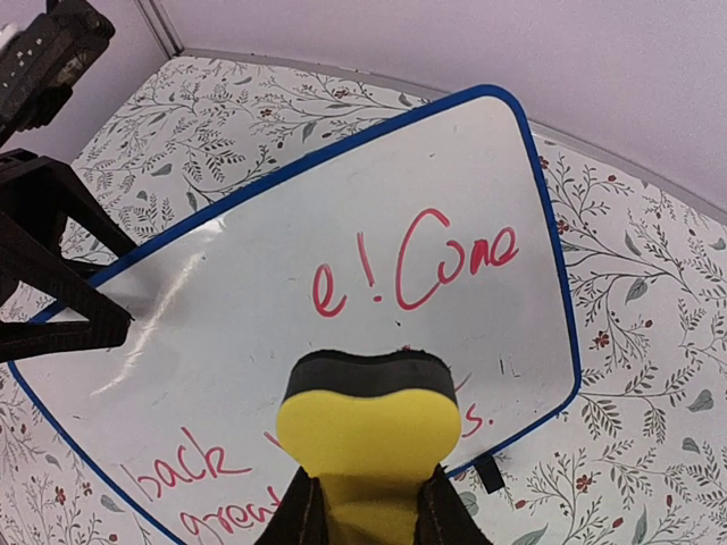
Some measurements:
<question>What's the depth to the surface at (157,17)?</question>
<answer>It's roughly 51.1 centimeters from the lens.</answer>
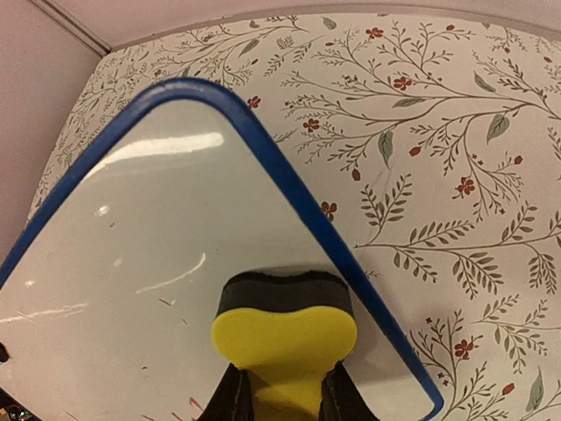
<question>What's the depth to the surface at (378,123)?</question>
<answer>It's roughly 22.9 centimeters from the lens.</answer>
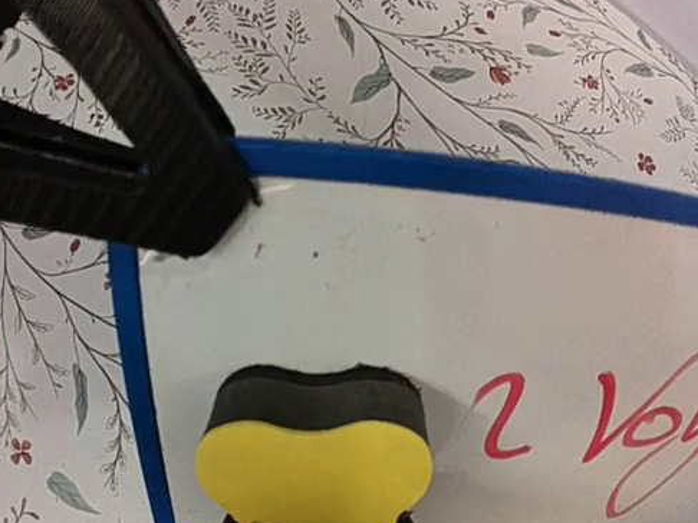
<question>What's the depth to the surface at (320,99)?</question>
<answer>It's roughly 27.9 centimeters from the lens.</answer>
